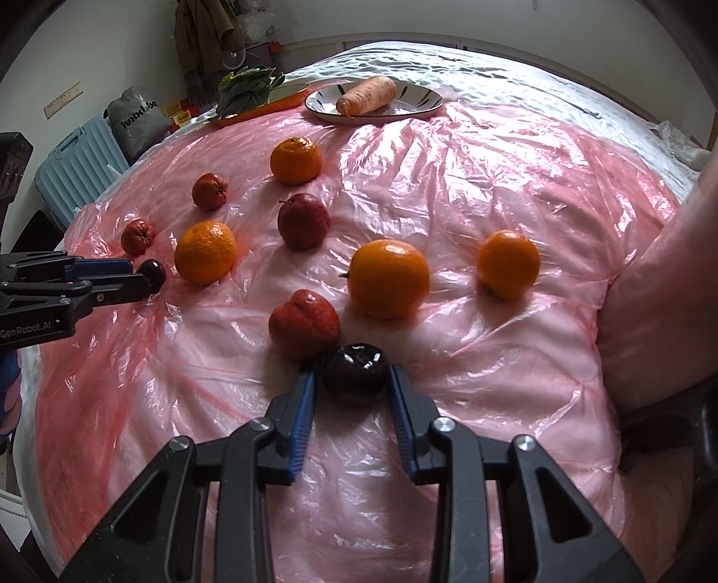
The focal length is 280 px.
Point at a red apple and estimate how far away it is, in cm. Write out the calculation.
Pixel: (305, 328)
Endpoints: (277, 347), (332, 307)
Apparent size = sqrt((332 - 277)^2 + (347 - 307)^2) = 68 px
Real size ≈ 3.0 cm
Depth = focal length * real size / apparent size = 280 * 3.0 / 68 = 12.4 cm
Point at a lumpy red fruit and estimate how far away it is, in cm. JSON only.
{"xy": [210, 187], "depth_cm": 19.3}
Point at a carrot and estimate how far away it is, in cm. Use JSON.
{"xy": [372, 93], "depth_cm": 26.6}
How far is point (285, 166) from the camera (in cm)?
20.1
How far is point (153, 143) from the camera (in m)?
1.02
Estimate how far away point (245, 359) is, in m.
0.12
